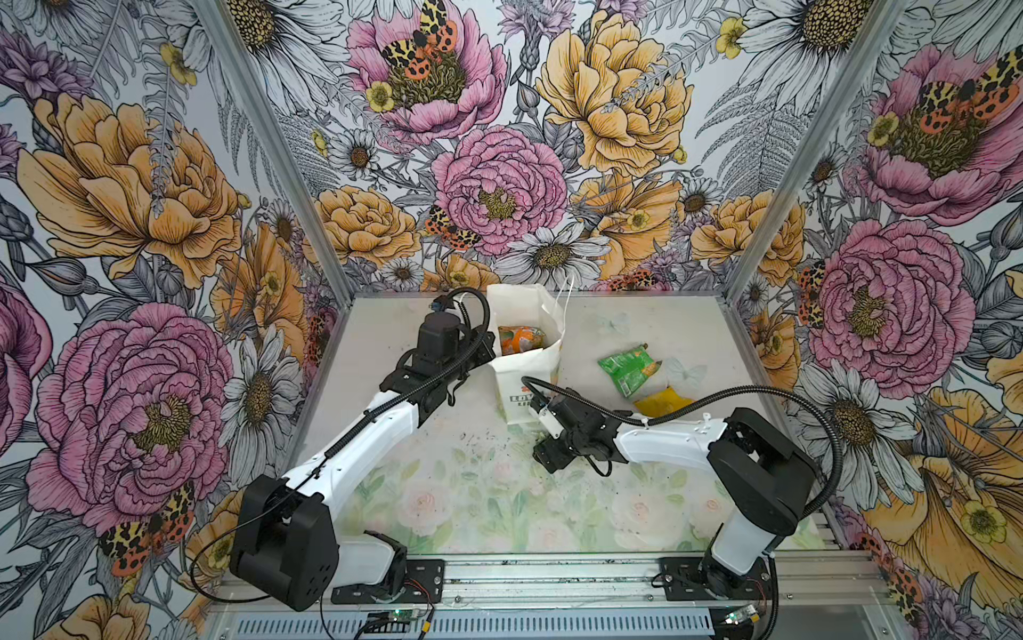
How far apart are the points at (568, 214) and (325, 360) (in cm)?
78.5
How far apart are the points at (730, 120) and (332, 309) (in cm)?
113.9
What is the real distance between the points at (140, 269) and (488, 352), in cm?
53.5
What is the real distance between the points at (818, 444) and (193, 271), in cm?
131.0
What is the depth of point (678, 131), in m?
0.91
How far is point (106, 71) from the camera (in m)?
0.55
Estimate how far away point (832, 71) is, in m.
0.82
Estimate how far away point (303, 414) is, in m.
1.03
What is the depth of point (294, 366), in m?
1.01
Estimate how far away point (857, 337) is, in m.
0.82
